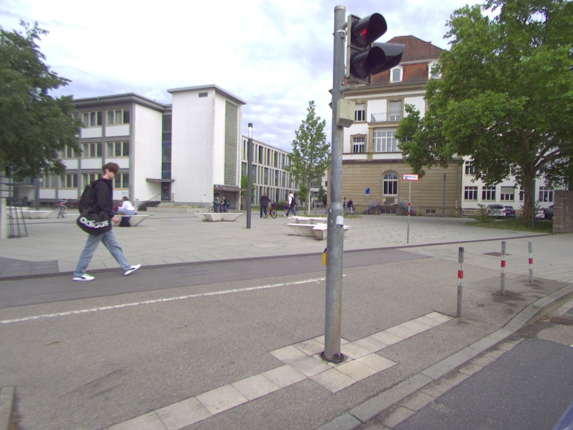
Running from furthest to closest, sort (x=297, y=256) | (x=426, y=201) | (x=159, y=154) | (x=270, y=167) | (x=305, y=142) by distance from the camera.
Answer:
(x=270, y=167) → (x=159, y=154) → (x=426, y=201) → (x=305, y=142) → (x=297, y=256)

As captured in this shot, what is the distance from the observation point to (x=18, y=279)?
6099 mm

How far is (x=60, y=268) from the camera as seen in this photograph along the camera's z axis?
684 cm

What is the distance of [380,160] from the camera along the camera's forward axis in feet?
131

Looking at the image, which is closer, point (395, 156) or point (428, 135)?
point (428, 135)

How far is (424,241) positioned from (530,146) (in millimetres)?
17137

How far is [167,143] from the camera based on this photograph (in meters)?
40.8

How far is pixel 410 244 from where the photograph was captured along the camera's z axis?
39.0 feet

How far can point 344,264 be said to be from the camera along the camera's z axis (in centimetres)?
801

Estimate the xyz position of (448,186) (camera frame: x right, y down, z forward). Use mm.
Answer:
(17084, -2930, 37151)

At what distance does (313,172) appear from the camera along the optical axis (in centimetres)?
3118

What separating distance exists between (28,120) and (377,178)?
115ft

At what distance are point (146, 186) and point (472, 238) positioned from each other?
33.9 metres

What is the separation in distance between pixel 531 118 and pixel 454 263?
16.2 meters

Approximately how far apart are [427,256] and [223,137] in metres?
34.3

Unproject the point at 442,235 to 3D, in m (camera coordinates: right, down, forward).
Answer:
(6.69, 0.85, 15.12)

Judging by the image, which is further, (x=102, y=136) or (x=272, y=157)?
(x=272, y=157)

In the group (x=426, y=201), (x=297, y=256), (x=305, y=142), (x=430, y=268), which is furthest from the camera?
(x=426, y=201)

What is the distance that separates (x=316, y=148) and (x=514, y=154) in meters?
13.8

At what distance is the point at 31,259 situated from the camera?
7.55 meters

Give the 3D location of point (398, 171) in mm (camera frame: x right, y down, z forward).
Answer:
(12330, -4640, 39159)

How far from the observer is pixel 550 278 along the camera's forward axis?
702cm

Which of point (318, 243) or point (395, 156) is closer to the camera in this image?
point (318, 243)
